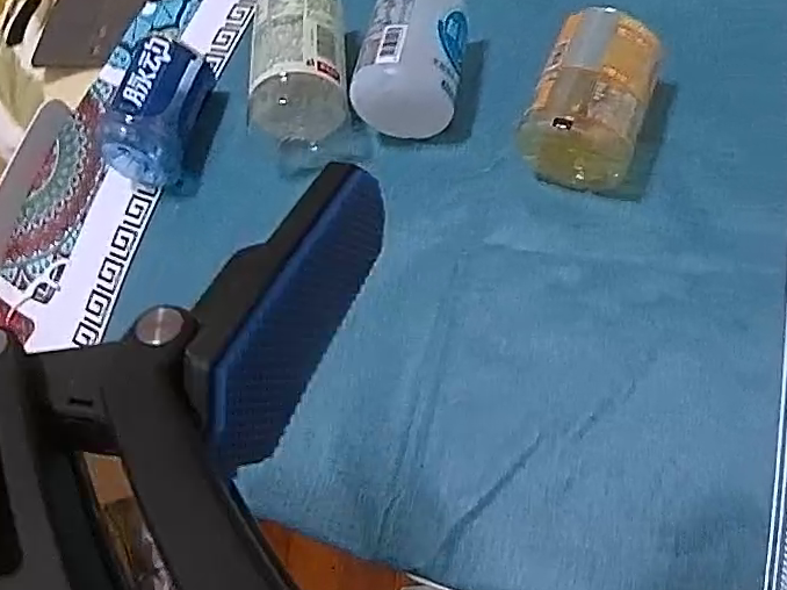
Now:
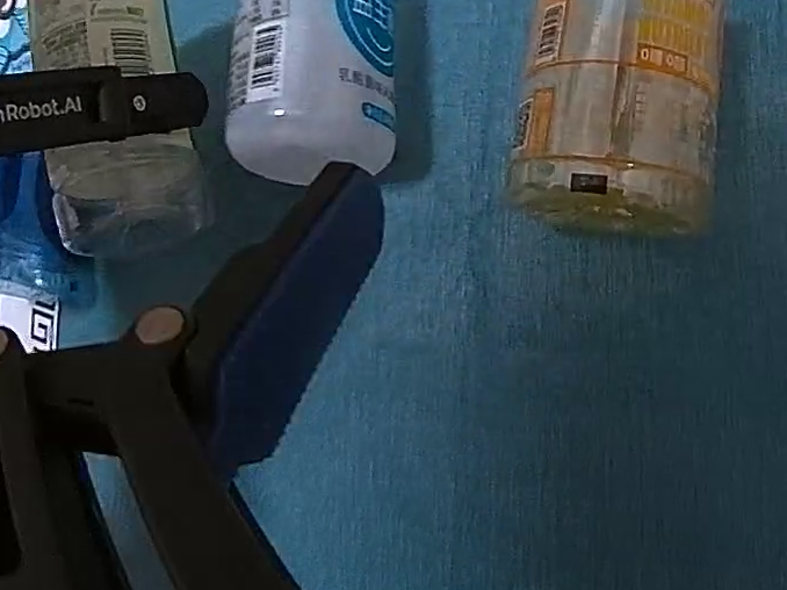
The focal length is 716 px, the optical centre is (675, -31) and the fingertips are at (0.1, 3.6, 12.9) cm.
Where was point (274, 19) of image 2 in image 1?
[399, 24]
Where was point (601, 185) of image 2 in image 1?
[571, 127]
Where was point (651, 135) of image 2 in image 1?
[604, 110]
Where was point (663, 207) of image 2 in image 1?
[604, 161]
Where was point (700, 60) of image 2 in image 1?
[638, 84]
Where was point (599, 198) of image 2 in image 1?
[569, 138]
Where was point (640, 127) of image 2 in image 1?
[598, 104]
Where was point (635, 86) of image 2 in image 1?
[600, 85]
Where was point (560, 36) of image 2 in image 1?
[564, 56]
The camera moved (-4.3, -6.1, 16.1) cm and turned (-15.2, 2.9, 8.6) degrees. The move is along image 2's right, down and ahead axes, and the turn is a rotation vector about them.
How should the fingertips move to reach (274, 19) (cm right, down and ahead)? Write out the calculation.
Match in image 1: (399, 24)
Lens distortion: large, but it mostly cancels out here
Corrected for the turn = (399, 24) rotated by (15.2, -2.9, -8.6) degrees = (352, -123)
Disparity in y = -123 - 19 = -142 px
Pixels from centre = -123 - (-31) = -92 px
Depth = (focal length × move down - pixels from centre × move ahead) / disparity = (716 × (-6.1) - (-92) × 16.1) / (-142) = (-4367.6 - (-1481.2)) / (-142) = -2886.4 / (-142) = 20.3 cm
Right of the camera ≈ -12.8 cm
Down from the camera ≈ 1.6 cm
Offset = (right, down, depth) - fingertips = (-12.8, 1.6, 20.3) - (0.1, 3.6, 12.9) = (-12.9, -2.0, 7.4) cm
Between the fingers? no
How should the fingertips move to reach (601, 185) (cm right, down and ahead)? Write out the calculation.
Match in image 1: (571, 127)
Lens distortion: small
Corrected for the turn = (571, 127) rotated by (15.2, -2.9, -8.6) degrees = (547, -48)
Disparity in y = -48 - 185 = -233 px
Pixels from centre = -48 - (-31) = -17 px
Depth = (focal length × move down - pixels from centre × move ahead) / disparity = (716 × (-6.1) - (-17) × 16.1) / (-233) = (-4367.6 - (-273.7)) / (-233) = -4093.9 / (-233) = 17.6 cm
Right of the camera ≈ -1.9 cm
Down from the camera ≈ 5.5 cm
Offset = (right, down, depth) - fingertips = (-1.9, 5.5, 17.6) - (0.1, 3.6, 12.9) = (-2.0, 1.9, 4.7) cm
Between the fingers? no
